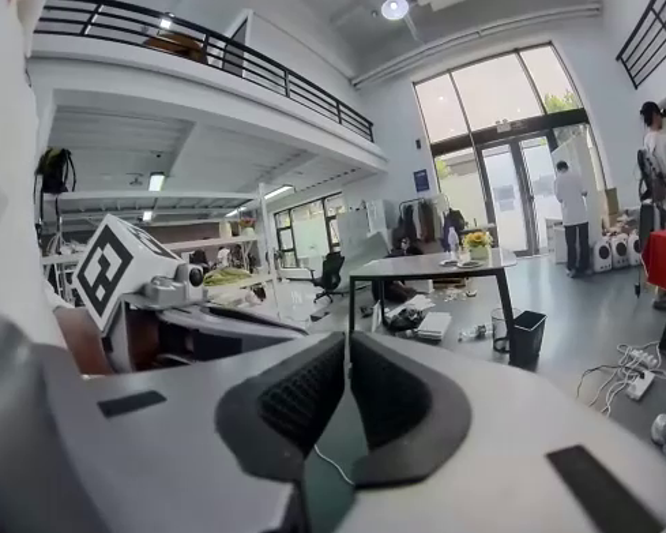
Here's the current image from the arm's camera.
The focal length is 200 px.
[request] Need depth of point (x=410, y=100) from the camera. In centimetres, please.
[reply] 354.7
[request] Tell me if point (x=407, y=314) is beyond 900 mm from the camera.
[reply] yes
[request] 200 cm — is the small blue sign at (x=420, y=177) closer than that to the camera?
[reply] no
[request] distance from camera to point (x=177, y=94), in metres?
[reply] 1.178
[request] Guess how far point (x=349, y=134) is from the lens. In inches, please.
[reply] 122.7
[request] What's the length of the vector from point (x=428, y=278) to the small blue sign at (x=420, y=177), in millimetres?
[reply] 3653
